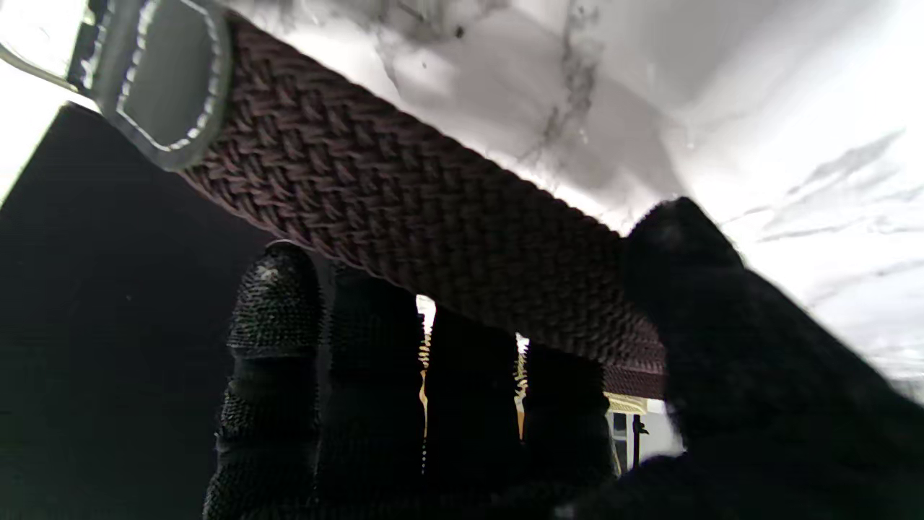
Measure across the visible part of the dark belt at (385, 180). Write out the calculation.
True span ≈ 3.2 cm
Edges: (340, 260), (419, 121)
Apparent span = sqrt((419 - 340)^2 + (260 - 121)^2) = 160 px
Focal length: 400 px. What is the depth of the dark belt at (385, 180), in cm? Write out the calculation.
Distance = focal length * true span / apparent span = 400 * 3.2 / 160 = 8.0 cm
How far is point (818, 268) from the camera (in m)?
0.190
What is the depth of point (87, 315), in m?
0.140
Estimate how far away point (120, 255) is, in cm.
15.0
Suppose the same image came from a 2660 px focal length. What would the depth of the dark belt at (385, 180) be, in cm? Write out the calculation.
Distance = focal length * true span / apparent span = 2660 * 3.2 / 160 = 53.2 cm
